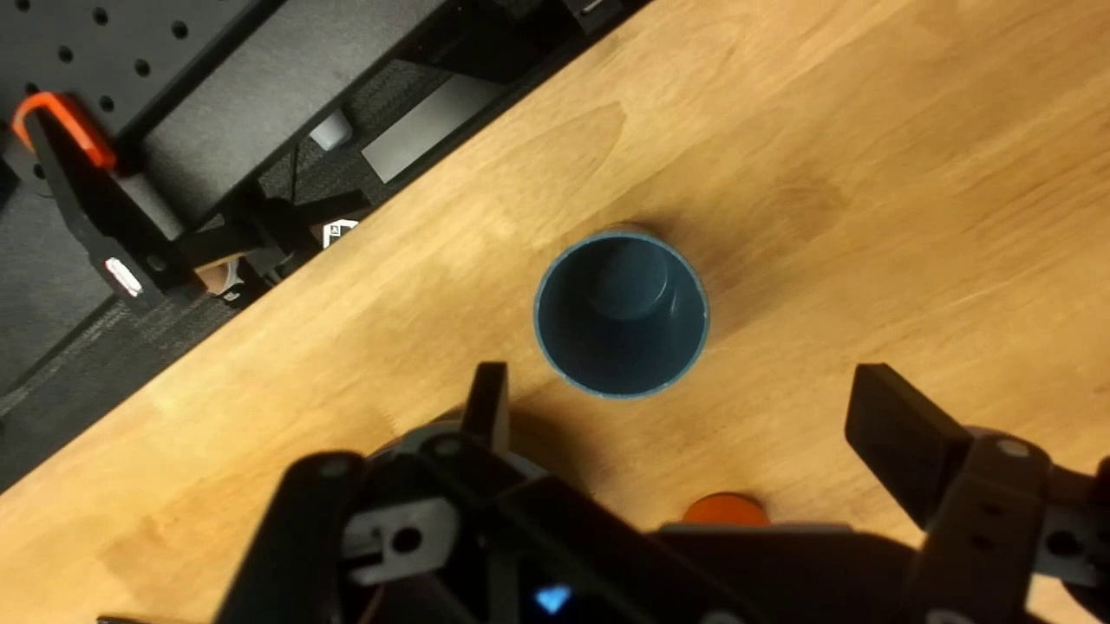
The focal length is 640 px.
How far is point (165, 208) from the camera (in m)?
0.312
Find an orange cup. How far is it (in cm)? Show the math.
Location: (726, 510)
Opposite edges: (689, 506), (765, 510)
Apparent size = √((765 − 689)² + (510 − 506)²) = 76 px
Real size ≈ 4.6 cm
Distance from the camera = focal length × real size / apparent size = 640 × 4.6 / 76 = 38.7 cm
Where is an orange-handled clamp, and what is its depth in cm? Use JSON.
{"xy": [65, 131], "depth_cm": 28.1}
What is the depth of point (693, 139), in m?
0.333
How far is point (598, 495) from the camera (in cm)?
40.7
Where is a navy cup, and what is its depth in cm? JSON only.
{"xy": [621, 315], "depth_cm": 36.7}
